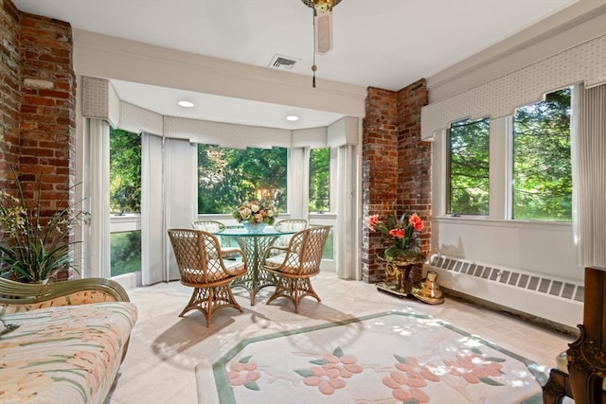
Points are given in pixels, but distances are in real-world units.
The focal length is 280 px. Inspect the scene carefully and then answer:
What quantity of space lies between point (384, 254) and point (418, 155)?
54.1 inches

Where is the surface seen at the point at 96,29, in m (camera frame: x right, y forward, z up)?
(-1.93, 2.61, 1.61)

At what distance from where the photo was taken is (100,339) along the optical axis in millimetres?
1300

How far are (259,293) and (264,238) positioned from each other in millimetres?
682

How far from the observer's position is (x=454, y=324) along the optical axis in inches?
102

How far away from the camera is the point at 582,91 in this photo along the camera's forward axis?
7.20 ft

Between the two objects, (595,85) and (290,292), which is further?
(290,292)

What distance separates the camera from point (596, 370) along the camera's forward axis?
107 cm

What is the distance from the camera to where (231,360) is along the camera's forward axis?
196 centimetres

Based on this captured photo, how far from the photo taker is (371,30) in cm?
258

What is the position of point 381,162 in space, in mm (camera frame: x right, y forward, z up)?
(1100, 3936, 560)

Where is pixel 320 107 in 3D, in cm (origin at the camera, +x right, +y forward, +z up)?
(23, 366, 124)

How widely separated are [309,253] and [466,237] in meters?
1.82

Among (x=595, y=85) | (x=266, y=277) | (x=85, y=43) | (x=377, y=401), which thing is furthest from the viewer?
(x=266, y=277)

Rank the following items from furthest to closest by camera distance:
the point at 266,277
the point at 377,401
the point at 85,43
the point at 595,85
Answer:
the point at 266,277 > the point at 85,43 > the point at 595,85 > the point at 377,401

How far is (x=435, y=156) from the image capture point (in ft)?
11.7

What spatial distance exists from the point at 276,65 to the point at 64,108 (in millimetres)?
2122

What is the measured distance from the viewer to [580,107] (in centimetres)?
220

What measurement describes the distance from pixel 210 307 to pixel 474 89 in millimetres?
3473

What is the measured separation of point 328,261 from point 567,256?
2949 millimetres

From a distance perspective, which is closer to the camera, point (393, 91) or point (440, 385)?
point (440, 385)

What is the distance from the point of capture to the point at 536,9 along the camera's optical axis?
2303mm

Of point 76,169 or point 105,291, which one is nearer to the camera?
point 105,291
